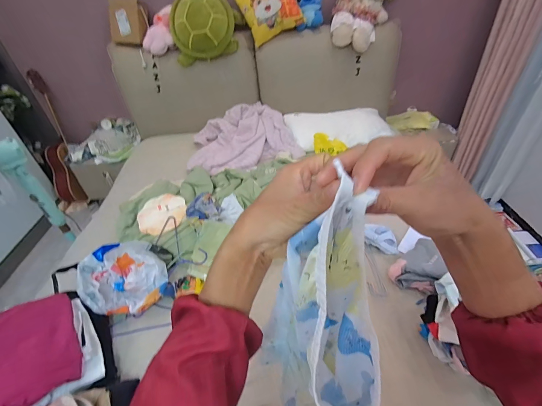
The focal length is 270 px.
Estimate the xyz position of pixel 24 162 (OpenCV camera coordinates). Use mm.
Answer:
(-1236, -202, 1376)

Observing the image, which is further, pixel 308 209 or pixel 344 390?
pixel 344 390

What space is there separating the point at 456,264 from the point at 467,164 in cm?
216.2

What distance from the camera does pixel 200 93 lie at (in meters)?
1.915

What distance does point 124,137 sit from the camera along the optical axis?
227.5cm

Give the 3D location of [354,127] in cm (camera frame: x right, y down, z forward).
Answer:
(54.0, -48.7, 176.0)

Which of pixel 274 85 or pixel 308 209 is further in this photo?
pixel 274 85

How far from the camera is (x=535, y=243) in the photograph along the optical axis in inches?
71.56

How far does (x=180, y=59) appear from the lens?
5.900ft

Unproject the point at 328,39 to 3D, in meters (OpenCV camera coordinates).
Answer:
(0.369, -1.057, 1.766)

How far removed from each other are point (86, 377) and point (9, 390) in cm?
14.7

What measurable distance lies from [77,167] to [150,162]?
0.995 metres

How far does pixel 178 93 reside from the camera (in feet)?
6.288

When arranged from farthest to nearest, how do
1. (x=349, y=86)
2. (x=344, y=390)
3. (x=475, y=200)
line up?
(x=349, y=86) → (x=344, y=390) → (x=475, y=200)

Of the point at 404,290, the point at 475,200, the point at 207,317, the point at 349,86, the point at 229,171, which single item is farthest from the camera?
the point at 349,86

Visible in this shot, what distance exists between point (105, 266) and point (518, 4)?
2.441 m

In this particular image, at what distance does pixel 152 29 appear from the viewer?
1786mm

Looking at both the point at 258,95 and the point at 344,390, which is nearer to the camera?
the point at 344,390

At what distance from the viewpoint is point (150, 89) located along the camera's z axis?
1892 mm

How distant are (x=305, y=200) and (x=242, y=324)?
0.128m

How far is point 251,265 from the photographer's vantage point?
0.257 meters

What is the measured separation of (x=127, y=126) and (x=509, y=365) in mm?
2684

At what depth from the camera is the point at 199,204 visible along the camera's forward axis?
1.157 meters
